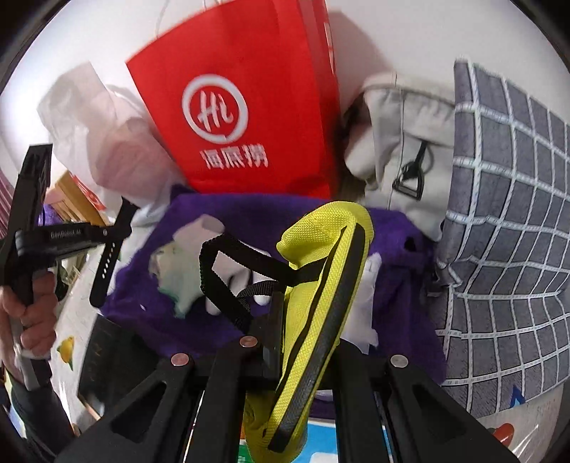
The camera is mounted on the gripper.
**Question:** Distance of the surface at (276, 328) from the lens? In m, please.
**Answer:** It's roughly 0.092 m from the lens.

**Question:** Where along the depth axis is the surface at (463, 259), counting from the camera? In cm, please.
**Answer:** It's about 14.5 cm away.

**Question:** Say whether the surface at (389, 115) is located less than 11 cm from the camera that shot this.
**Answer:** No.

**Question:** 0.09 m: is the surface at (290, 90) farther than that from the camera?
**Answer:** Yes.

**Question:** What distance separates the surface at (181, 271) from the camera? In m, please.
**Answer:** About 0.225 m from the camera.

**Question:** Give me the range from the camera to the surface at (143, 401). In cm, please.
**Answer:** Close to 4.3 cm.

